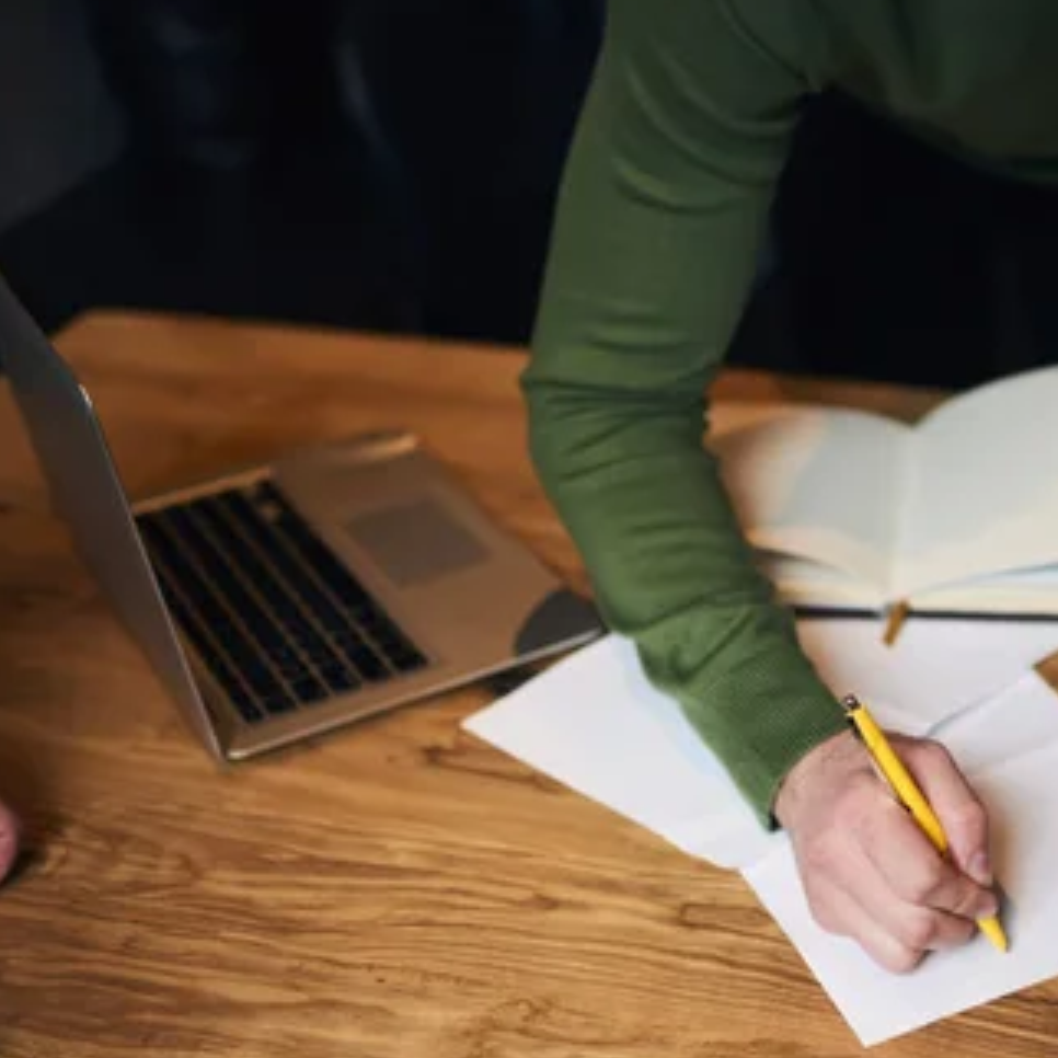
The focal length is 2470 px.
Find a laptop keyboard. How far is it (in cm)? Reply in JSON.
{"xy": [271, 602], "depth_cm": 128.9}
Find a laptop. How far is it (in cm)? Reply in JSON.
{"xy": [284, 563], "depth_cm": 132.2}
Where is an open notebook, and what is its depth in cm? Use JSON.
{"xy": [957, 501], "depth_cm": 131.9}
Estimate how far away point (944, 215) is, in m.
1.72
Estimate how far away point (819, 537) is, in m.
1.30
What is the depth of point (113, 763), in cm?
120.3
